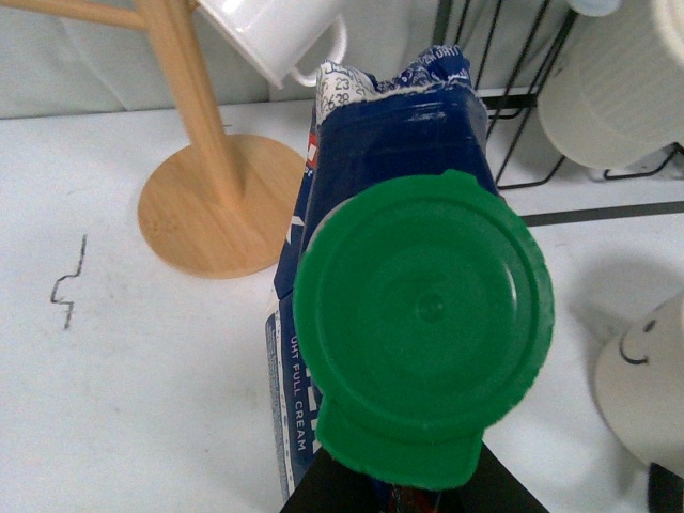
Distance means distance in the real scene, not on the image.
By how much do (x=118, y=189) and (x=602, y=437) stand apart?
35.9 cm

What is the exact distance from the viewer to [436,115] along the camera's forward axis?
75 millimetres

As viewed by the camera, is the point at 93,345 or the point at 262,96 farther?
the point at 262,96

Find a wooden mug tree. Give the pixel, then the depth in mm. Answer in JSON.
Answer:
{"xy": [208, 204], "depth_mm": 297}

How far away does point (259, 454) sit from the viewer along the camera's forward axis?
0.733 ft

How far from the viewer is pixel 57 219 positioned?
0.31 metres

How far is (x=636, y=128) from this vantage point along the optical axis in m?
0.21

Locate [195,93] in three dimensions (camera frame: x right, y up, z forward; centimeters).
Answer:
(-7.5, 8.7, 21.7)

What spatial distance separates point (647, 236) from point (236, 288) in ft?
0.95

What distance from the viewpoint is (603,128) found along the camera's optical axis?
222 millimetres

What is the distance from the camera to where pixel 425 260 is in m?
0.06

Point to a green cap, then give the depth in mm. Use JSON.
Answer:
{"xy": [422, 322], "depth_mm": 58}

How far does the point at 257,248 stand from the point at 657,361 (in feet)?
0.73

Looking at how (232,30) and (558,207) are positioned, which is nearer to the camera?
(232,30)

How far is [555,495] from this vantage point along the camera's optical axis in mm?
215

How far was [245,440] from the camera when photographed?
0.23 metres

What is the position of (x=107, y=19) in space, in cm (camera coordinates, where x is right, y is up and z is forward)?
(-9.8, 10.1, 17.6)

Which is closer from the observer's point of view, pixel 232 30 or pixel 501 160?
pixel 232 30

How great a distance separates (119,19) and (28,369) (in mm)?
200
